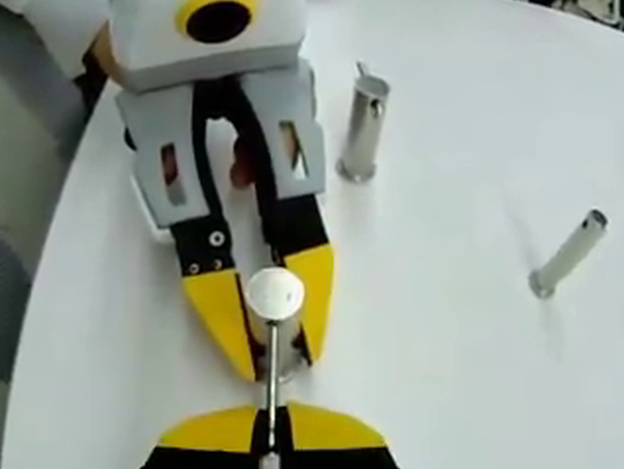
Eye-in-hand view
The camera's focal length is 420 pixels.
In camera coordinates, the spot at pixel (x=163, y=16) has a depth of 10.8 centimetres.
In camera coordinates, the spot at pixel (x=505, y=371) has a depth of 18.8 centimetres.
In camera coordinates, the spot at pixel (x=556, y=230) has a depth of 24.7 centimetres.
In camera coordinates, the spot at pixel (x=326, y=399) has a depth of 17.6 centimetres.
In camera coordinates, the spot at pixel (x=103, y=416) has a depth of 15.8 centimetres.
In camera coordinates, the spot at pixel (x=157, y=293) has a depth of 19.8 centimetres.
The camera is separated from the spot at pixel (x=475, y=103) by 32.1 centimetres.
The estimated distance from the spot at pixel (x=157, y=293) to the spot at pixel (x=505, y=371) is 18.2 centimetres.
